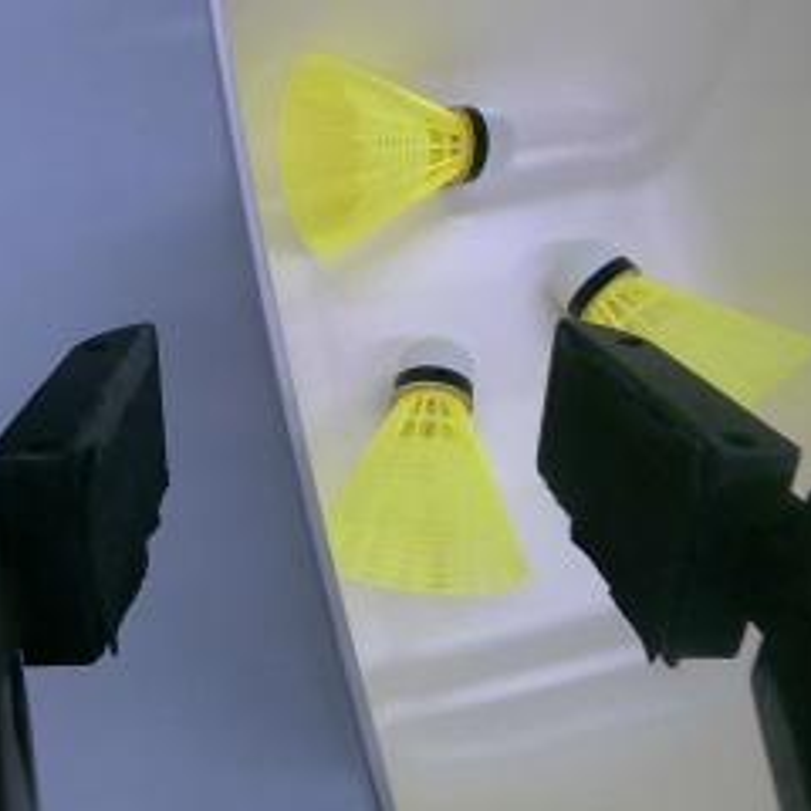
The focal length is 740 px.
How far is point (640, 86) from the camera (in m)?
0.272
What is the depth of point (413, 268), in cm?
27.0
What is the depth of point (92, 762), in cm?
23.7
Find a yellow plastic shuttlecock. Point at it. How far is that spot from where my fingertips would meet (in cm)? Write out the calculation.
Where the fingertips would meet: pixel (336, 374), depth ≈ 10.8 cm
Yellow plastic shuttlecock: pixel (420, 528), depth ≈ 23.2 cm
Forward = object depth - fingertip depth = 23.2 - 10.8 = 12.4 cm
Right of the fingertips ≈ 3.2 cm
Down from the fingertips ≈ 4.3 cm
Straight-line distance = √(forward² + right² + down²) = √(12.4² + 3.2² + 4.3²) = 13.5 cm
